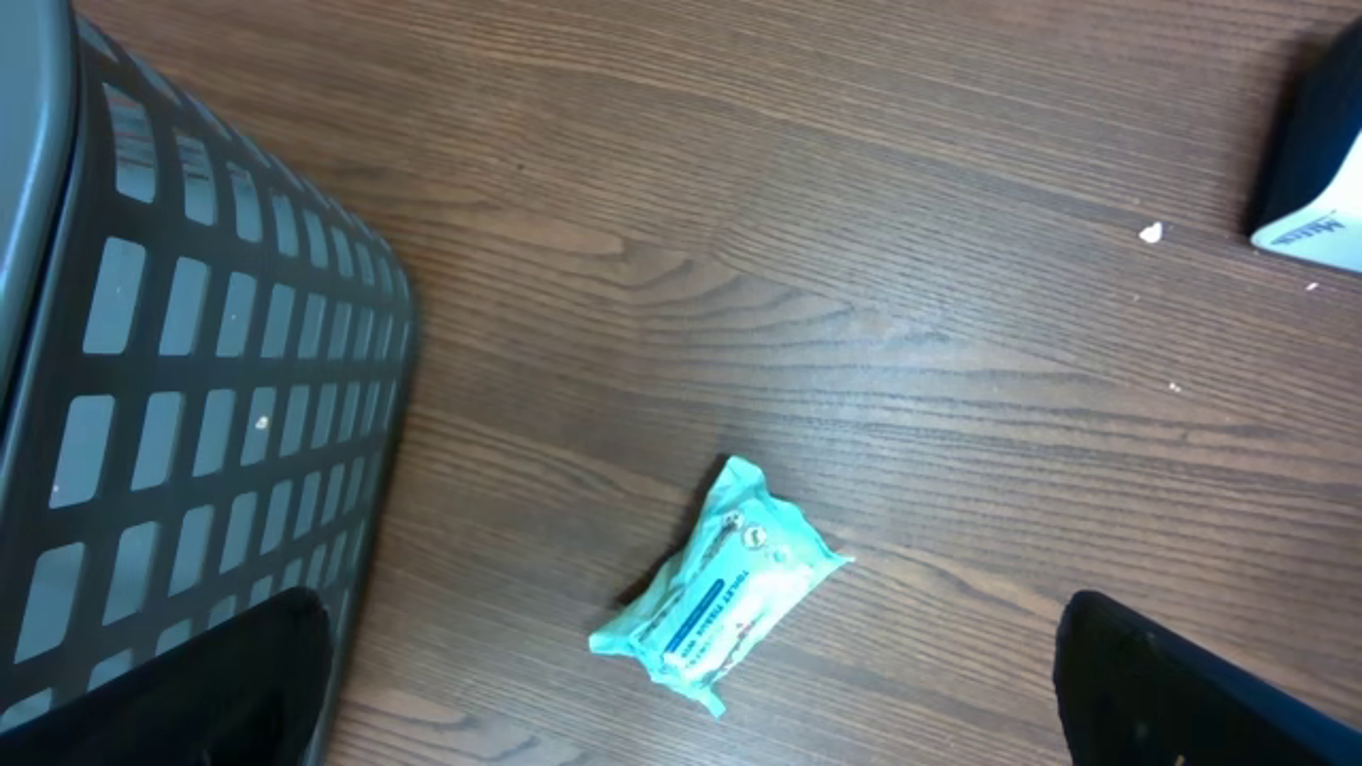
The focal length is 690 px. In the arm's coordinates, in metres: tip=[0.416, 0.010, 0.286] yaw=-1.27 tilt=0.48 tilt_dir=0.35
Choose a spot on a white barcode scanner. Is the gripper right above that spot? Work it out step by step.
White barcode scanner: pixel (1307, 226)
Going straight down, the gripper lands at: (693, 456)
Offset right in the image: about 0.299 m
Offset up in the image: about 0.120 m
Image right, in the arm's axes = (cos(yaw), sin(yaw)) = (cos(-1.27), sin(-1.27)) = (0.296, -0.955)
Image up, in the arm's axes = (-sin(yaw), cos(yaw)) = (0.955, 0.296)
Move = offset right * image right + offset up * image up = 0.299 * (0.296, -0.955) + 0.120 * (0.955, 0.296) = (0.203, -0.250) m
New position = tip + move = (0.416, 0.010) + (0.203, -0.250) = (0.619, -0.240) m
Distance to move = sqrt(0.203^2 + (-0.250)^2) = 0.322 m
Lined up (within 0.02 m)? 0.322 >= 0.02, so no
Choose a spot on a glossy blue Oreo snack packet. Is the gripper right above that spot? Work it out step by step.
Glossy blue Oreo snack packet: pixel (754, 560)
Going straight down, the gripper lands at: (693, 456)
Offset right in the image: about 0.032 m
Offset up in the image: about -0.050 m
Image right, in the arm's axes = (cos(yaw), sin(yaw)) = (cos(-1.27), sin(-1.27)) = (0.296, -0.955)
Image up, in the arm's axes = (-sin(yaw), cos(yaw)) = (0.955, 0.296)
Move = offset right * image right + offset up * image up = 0.032 * (0.296, -0.955) + (-0.050) * (0.955, 0.296) = (-0.038, -0.045) m
New position = tip + move = (0.416, 0.010) + (-0.038, -0.045) = (0.378, -0.035) m
Distance to move = sqrt((-0.038)^2 + (-0.045)^2) = 0.059 m
Lined up (within 0.02 m)? 0.059 >= 0.02, so no
